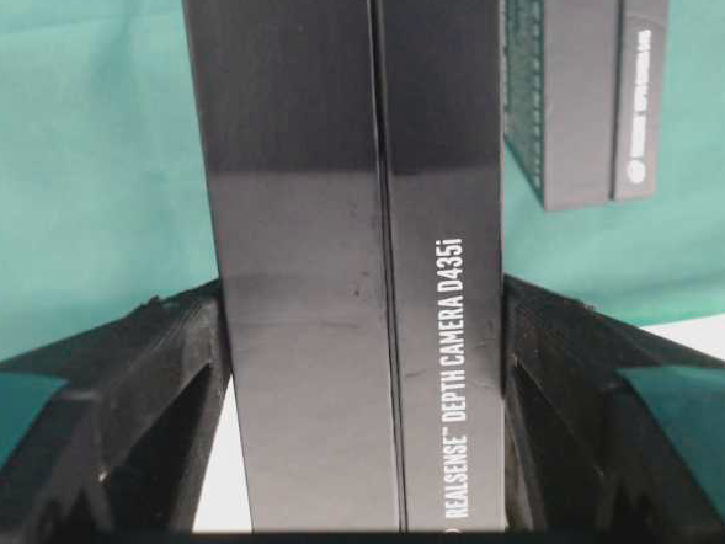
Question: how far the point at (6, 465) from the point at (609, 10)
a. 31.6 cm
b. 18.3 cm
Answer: a.

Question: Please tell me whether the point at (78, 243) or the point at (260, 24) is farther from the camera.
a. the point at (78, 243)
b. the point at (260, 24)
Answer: a.

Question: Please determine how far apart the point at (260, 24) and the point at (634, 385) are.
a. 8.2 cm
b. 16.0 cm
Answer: a.

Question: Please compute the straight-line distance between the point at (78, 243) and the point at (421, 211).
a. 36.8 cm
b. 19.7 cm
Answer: a.

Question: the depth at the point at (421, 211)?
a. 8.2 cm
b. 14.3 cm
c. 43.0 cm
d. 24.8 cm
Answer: b.

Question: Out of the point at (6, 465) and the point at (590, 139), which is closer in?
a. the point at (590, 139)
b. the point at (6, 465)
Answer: b.

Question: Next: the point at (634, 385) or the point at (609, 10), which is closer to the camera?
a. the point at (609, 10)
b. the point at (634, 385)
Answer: b.

